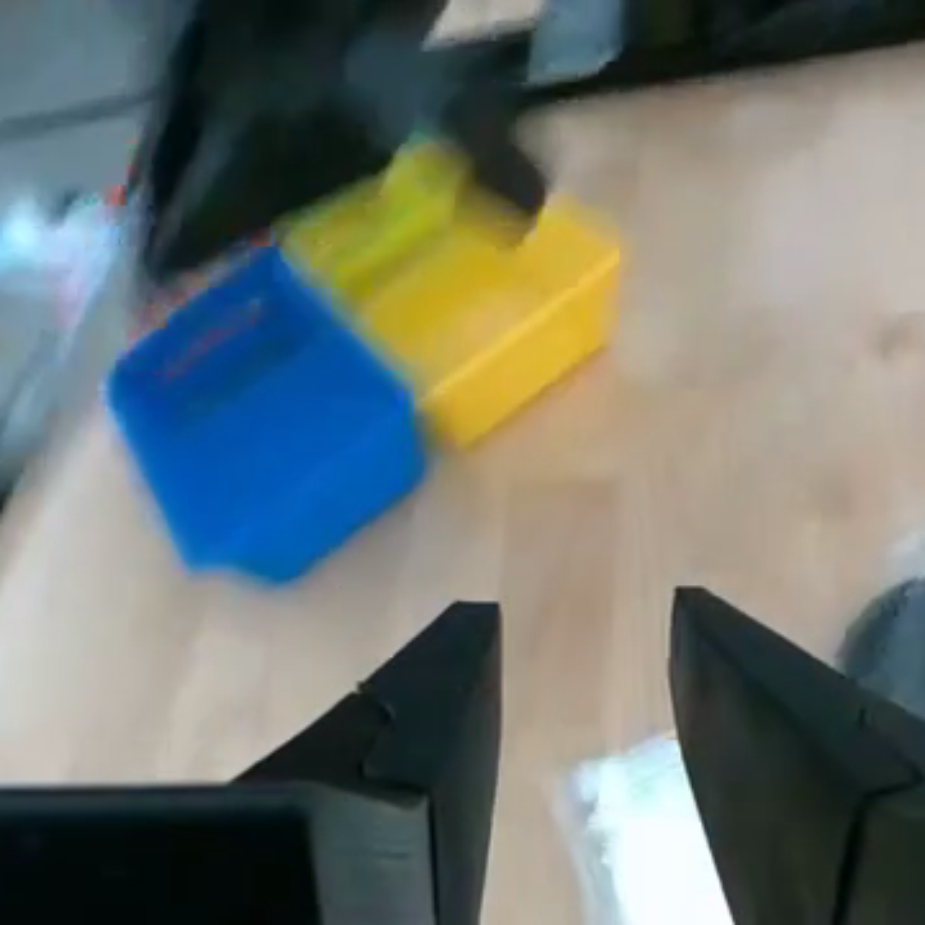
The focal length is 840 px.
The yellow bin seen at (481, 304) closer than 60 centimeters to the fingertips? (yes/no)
Yes
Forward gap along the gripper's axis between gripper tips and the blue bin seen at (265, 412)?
Approximately 13.1 inches.
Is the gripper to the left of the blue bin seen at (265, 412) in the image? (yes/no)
No
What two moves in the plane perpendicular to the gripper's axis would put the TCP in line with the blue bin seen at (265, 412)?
Left by 5.4 inches and down by 2.6 inches.
